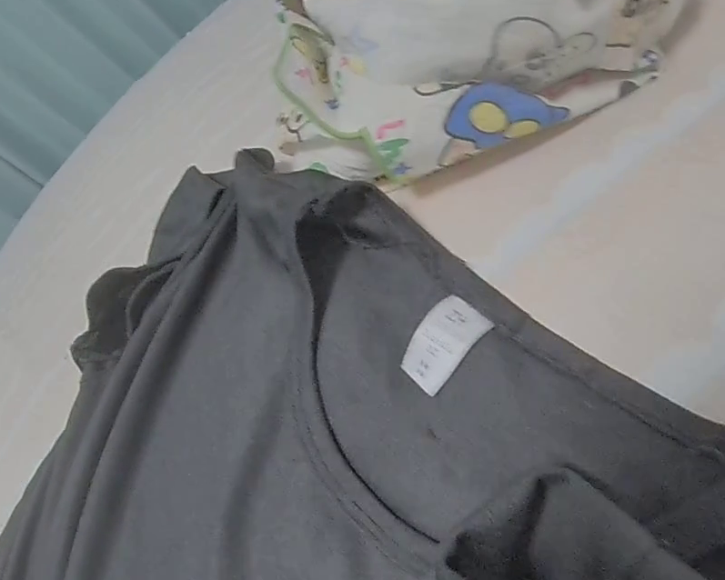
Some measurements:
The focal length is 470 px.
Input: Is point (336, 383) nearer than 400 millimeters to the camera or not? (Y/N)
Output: Y
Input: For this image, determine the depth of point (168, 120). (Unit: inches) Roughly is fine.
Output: 23 inches
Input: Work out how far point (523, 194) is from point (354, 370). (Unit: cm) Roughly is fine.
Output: 9 centimeters
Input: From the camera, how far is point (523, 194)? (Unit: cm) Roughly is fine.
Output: 18 centimeters
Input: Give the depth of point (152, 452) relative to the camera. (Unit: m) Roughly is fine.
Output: 0.22 meters
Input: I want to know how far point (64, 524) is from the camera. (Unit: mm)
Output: 227 millimeters
